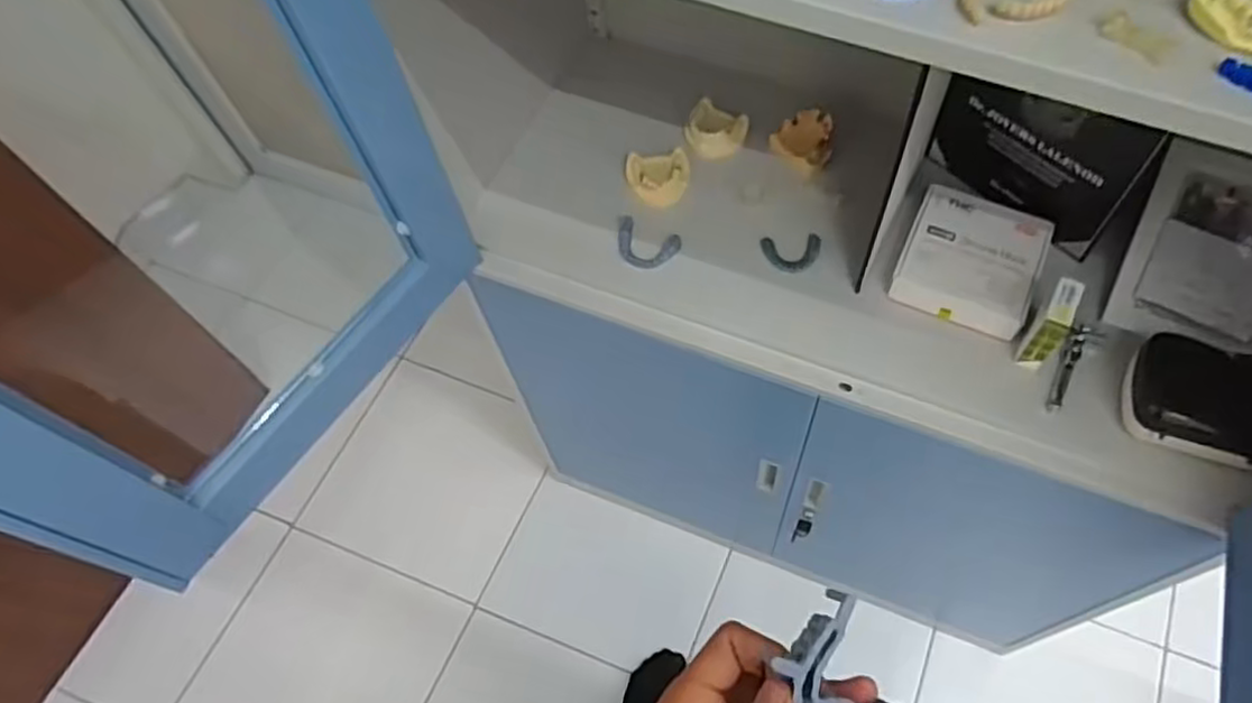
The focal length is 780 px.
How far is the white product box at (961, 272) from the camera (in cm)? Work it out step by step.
Opposite edges: (906, 239), (1035, 284)
True size ≈ 14.9 cm
Size in the image = sqrt((1035 - 906)^2 + (284 - 239)^2) = 137 px
Distance = focal length * true size / size in the image = 780 * 14.9 / 137 = 84.8 cm
